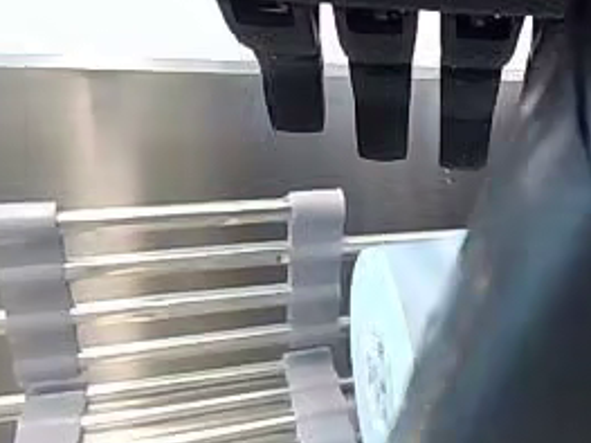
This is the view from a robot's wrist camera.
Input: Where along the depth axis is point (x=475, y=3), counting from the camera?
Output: 73 mm.
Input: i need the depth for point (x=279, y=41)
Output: 137 mm.
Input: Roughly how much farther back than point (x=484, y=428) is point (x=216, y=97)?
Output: 267 mm.
